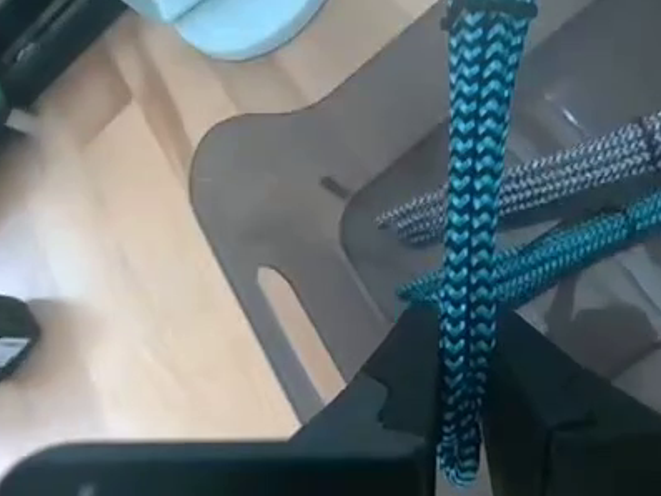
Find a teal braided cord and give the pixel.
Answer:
(477, 138)

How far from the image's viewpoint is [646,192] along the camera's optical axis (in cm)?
16.8

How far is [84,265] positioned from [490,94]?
0.284 metres

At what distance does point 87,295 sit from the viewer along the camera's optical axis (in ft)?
1.002

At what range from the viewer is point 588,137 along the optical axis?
0.194 meters

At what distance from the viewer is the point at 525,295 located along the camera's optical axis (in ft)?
0.611

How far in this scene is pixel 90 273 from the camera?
1.008 feet

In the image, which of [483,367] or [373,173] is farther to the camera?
[373,173]

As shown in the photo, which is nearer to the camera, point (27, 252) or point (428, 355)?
point (428, 355)

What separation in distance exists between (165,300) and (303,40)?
14.5 cm

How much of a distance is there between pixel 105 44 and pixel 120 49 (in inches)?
0.57

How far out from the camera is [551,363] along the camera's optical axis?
72mm

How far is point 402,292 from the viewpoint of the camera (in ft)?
0.682

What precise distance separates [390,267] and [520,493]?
0.510 feet

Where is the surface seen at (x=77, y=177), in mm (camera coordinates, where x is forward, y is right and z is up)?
(327, -143, 41)

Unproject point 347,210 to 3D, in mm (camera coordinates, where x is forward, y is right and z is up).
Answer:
(237, 8, 16)

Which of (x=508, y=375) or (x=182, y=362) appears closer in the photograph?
(x=508, y=375)

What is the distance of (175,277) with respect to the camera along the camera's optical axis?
278mm
